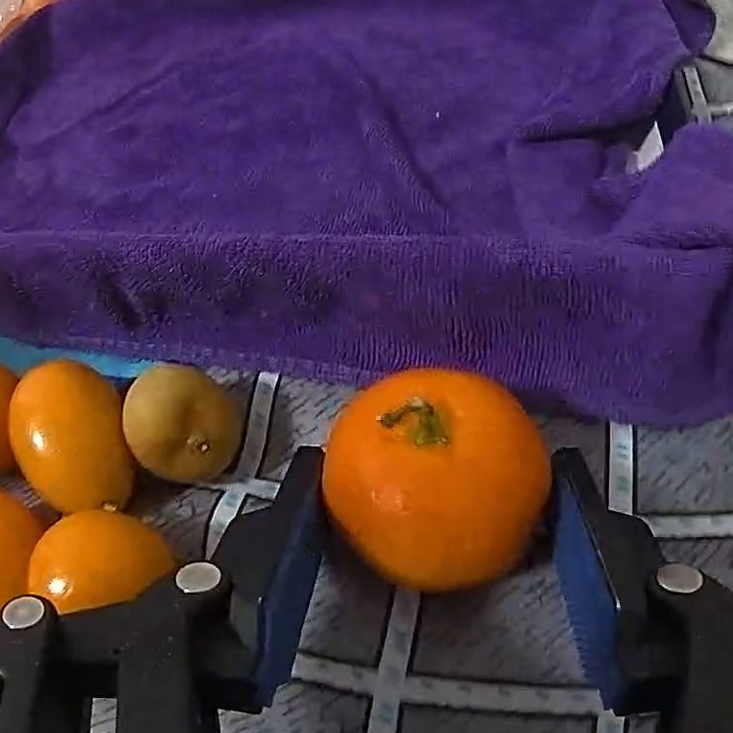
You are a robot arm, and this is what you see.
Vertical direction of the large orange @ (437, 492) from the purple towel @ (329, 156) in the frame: down
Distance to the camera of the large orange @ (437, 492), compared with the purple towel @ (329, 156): closer.
